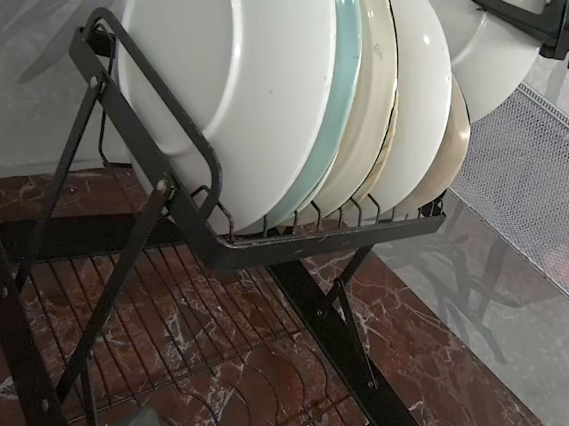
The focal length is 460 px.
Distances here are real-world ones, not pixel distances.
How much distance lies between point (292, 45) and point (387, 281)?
60.4 centimetres

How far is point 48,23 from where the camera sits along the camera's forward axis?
0.531 metres

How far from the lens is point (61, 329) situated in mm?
473

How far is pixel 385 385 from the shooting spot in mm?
495

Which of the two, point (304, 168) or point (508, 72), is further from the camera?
point (508, 72)

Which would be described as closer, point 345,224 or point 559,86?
point 345,224

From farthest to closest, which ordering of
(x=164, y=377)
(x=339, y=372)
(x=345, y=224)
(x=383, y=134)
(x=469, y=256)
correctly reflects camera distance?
(x=469, y=256)
(x=339, y=372)
(x=164, y=377)
(x=345, y=224)
(x=383, y=134)

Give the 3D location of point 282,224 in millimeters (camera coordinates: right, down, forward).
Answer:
(2, 5, 267)

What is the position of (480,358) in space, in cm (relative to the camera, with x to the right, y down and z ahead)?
(32.6, 22.6, 72.7)

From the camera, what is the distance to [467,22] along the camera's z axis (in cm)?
34.8

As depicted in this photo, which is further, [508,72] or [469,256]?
[469,256]

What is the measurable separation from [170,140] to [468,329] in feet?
2.276

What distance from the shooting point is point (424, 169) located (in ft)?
1.064

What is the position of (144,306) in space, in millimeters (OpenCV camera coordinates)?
(-135, 87, 530)

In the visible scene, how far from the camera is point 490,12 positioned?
1.073 feet

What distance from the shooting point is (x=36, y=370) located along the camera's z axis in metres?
0.372

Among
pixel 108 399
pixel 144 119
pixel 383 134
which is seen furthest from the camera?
pixel 108 399

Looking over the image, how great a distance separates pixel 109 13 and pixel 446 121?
0.230 metres

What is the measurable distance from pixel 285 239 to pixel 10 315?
242 millimetres

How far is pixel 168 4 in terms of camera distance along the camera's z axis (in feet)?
0.900

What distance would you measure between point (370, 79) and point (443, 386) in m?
0.533

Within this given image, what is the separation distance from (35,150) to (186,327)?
0.280 metres

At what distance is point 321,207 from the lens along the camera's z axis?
0.284 m
